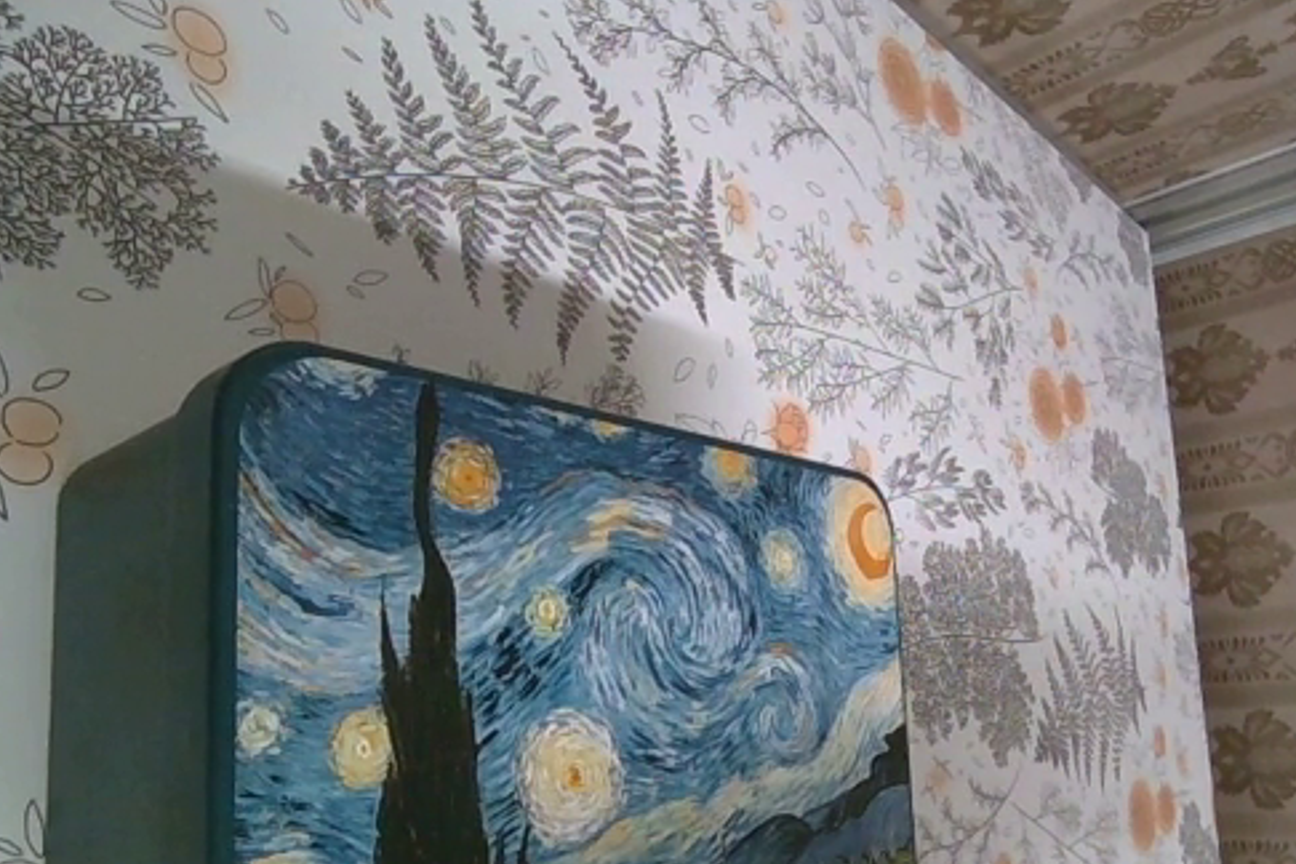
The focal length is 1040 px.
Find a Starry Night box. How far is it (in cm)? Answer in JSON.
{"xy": [497, 689], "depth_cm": 17.2}
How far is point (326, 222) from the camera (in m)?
0.242
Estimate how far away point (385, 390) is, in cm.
16.2
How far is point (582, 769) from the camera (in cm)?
18.4
